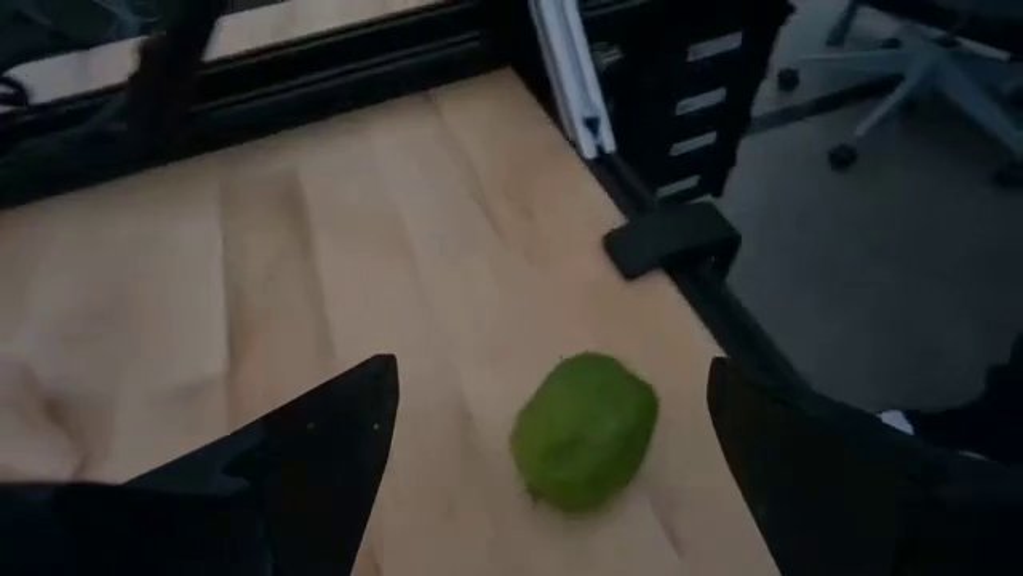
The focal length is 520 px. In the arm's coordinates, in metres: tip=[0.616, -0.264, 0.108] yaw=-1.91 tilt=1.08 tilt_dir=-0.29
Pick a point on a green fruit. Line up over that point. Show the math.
Green fruit: pixel (584, 431)
Spot straight below the gripper: (567, 496)
Offset right in the picture: about 0.006 m
Offset up in the picture: about 0.014 m
Picture right, in the arm's axes = (cos(yaw), sin(yaw)) = (cos(-1.91), sin(-1.91)) = (-0.333, -0.943)
Picture up, in the arm's axes = (-sin(yaw), cos(yaw)) = (0.943, -0.333)
Move = offset right * picture right + offset up * picture up = 0.006 * (-0.333, -0.943) + 0.014 * (0.943, -0.333) = (0.011, -0.010) m
Goal = tip + move = (0.616, -0.264) + (0.011, -0.010) = (0.627, -0.274) m
Distance to move = sqrt(0.011^2 + (-0.010)^2) = 0.015 m
Lined up before the move (within 0.02 m)? 0.015 < 0.02, so yes
